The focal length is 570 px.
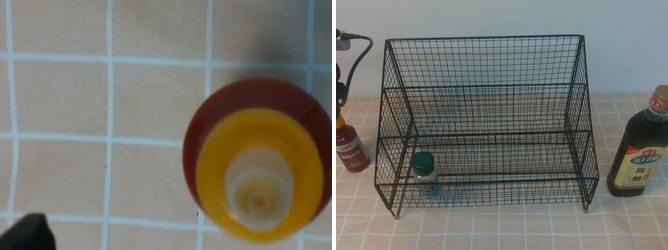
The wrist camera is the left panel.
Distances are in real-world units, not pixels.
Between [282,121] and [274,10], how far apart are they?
145mm

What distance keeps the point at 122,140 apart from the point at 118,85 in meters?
0.027

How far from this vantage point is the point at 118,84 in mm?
285

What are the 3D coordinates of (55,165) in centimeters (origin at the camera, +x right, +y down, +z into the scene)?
(-5.5, 2.0, 29.2)

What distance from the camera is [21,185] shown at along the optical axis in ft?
0.968

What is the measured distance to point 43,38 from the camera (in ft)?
0.955

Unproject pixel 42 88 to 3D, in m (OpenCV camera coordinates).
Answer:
(-0.062, -0.018, 0.292)

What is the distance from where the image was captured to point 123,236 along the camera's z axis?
0.940ft

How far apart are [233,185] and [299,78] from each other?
0.149 meters

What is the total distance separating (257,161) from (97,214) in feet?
0.556

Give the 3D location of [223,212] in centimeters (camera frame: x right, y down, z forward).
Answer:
(1.4, 2.1, 13.9)

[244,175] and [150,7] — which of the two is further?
[150,7]

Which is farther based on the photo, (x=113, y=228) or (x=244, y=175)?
(x=113, y=228)

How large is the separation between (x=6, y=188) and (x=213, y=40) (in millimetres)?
129

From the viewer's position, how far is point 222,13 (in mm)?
276

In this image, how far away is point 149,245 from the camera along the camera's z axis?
28.4 centimetres

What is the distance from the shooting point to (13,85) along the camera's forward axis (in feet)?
0.967

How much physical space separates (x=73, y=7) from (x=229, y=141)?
0.568 ft

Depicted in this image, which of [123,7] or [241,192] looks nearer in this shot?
[241,192]

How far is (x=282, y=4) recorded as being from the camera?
0.272 meters

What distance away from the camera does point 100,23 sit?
28.6cm
